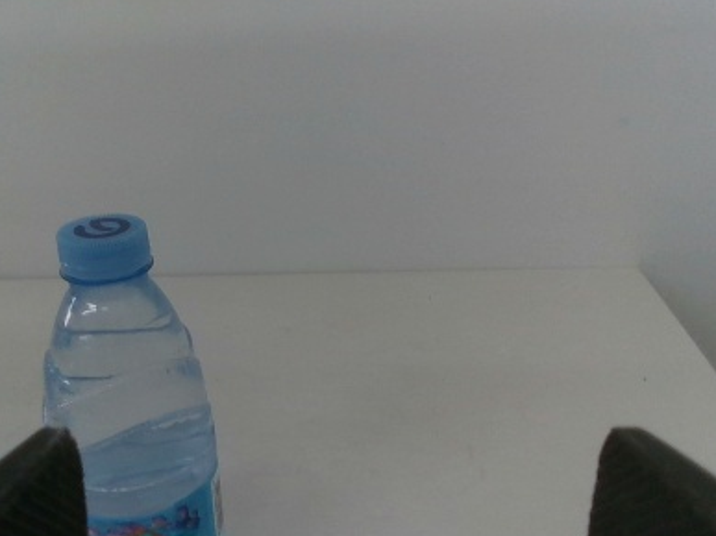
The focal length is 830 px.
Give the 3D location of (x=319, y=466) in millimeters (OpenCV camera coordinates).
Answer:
(-20, 102, 427)

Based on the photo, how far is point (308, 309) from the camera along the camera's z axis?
1.961ft

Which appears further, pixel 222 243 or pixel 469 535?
pixel 222 243

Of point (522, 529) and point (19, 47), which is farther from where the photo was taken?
point (19, 47)

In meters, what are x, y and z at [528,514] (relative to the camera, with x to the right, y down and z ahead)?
(0.078, 0.115, 0.397)

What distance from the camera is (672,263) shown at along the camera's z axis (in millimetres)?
672

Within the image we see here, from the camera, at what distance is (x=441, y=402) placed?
0.48 m

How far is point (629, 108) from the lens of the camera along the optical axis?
0.62m

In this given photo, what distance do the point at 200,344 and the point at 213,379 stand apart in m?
0.05

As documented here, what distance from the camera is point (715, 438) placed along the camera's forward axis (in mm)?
455

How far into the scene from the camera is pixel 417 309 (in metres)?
0.60

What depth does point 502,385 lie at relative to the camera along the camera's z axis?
1.653 feet

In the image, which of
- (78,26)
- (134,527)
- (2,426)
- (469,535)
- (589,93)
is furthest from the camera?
(589,93)

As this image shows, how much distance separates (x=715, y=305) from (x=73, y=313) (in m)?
0.55

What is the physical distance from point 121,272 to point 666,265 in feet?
1.63

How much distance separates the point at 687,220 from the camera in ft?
2.16

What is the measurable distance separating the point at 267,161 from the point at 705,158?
0.32m

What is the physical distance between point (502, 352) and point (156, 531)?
0.29 meters

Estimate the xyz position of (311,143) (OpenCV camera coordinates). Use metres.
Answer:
(-0.034, -0.093, 0.619)

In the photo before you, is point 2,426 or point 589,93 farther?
point 589,93

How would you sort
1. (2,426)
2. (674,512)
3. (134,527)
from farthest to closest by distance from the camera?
(2,426) → (134,527) → (674,512)

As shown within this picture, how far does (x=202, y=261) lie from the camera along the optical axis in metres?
0.65

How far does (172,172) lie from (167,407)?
34.5 cm
